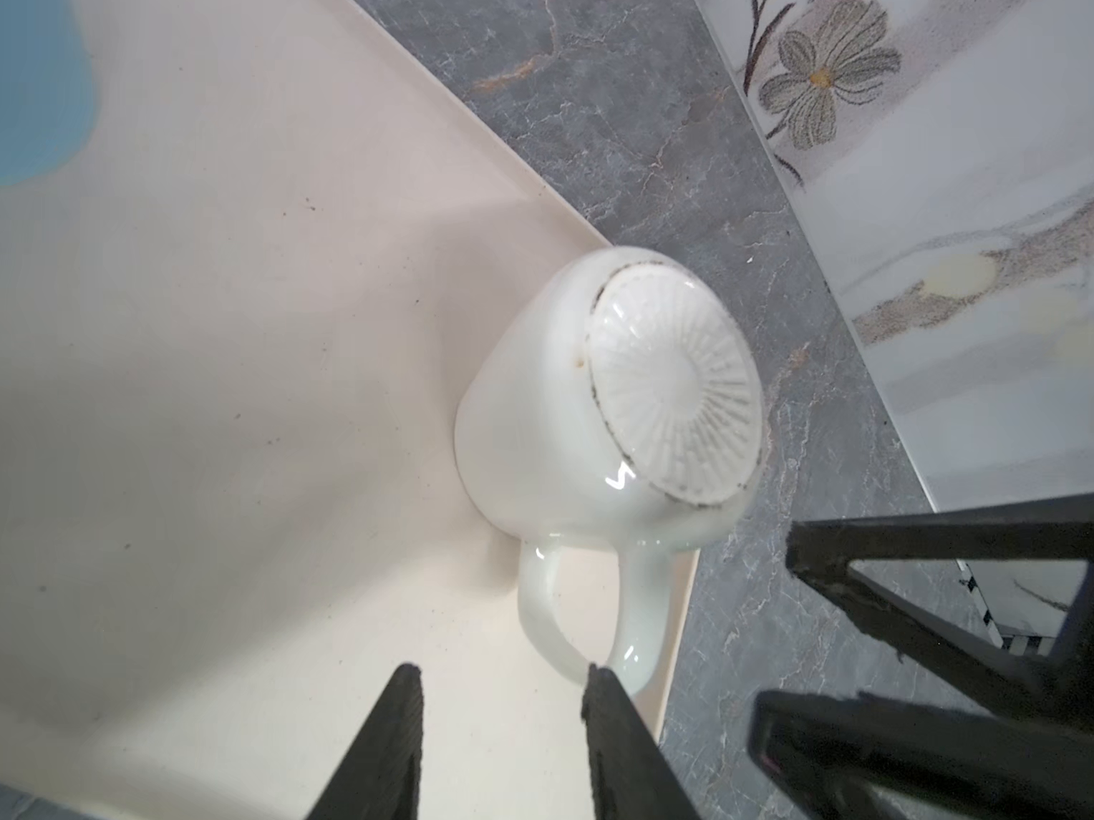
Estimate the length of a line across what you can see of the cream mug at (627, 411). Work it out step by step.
Physical size ≈ 12.6 cm
Opposite edges: (518, 605), (701, 281)
Size in the image = √((701 − 518)² + (605 − 281)²) = 372 px
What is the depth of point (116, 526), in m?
0.14
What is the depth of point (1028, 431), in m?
0.40
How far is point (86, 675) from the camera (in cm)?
12.9
